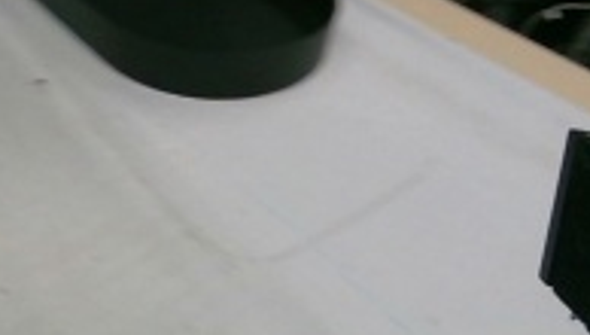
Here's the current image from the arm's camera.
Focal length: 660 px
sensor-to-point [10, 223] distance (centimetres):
27
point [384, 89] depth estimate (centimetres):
39
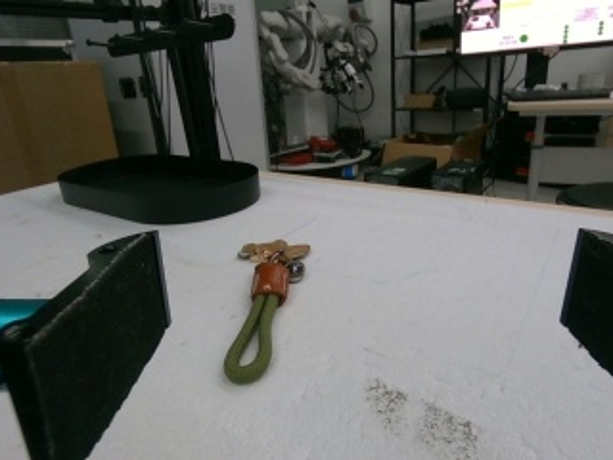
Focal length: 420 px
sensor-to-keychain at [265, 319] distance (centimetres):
23
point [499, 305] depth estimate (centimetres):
24
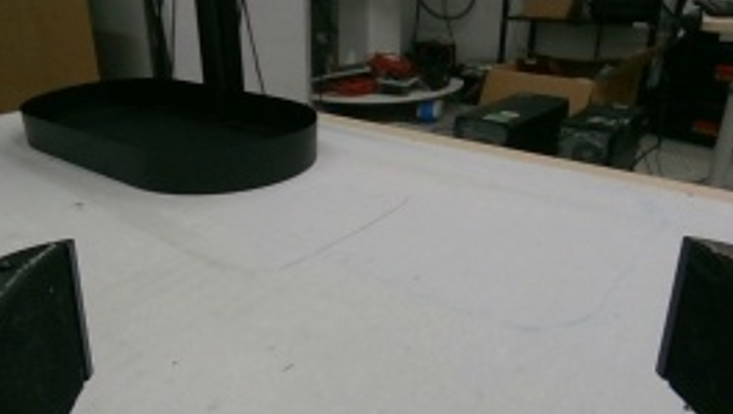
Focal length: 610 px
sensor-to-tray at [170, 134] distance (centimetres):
51
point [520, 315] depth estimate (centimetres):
26
